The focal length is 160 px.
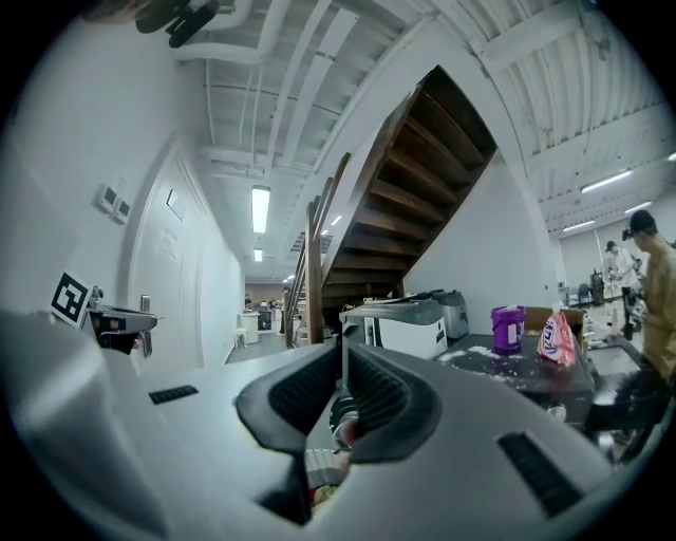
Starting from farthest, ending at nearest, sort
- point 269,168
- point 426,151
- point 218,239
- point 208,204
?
point 218,239, point 208,204, point 269,168, point 426,151

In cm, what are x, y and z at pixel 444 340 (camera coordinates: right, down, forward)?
(65.4, 48.7, 89.3)

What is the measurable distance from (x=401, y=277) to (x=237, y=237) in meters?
3.567

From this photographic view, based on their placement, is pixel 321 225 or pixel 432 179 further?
pixel 321 225

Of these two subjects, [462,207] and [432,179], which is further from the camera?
[462,207]

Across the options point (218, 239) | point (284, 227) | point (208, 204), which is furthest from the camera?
point (284, 227)

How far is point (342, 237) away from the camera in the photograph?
4.556 ft

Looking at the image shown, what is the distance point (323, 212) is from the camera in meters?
1.616

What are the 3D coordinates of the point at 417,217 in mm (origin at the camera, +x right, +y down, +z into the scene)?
(792, -537, 1598)

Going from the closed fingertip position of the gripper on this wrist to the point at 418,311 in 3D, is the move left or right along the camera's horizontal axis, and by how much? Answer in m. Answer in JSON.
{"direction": "right", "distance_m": 0.430}

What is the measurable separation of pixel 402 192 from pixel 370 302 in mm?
1015

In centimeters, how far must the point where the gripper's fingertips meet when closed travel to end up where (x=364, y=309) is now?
97.9

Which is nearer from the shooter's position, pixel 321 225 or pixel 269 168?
pixel 269 168

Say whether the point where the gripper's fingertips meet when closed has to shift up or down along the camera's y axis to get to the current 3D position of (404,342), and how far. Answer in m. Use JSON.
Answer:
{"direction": "down", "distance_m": 0.360}

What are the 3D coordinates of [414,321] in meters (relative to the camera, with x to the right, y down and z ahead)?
(0.379, 0.298, 0.798)

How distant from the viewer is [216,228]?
6.141ft

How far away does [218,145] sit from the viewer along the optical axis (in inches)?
36.44

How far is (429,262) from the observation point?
6.290 feet

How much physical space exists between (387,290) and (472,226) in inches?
57.50

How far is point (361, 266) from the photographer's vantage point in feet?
5.903

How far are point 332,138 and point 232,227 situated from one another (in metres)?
2.777

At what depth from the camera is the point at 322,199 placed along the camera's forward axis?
66.22 inches

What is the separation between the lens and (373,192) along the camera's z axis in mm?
1160

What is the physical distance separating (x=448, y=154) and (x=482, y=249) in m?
1.008

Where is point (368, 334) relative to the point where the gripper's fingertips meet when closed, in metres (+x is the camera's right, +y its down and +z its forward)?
(0.154, 0.369, 0.837)

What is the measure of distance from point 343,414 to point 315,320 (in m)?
1.154

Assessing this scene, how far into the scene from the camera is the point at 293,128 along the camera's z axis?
36.15 inches
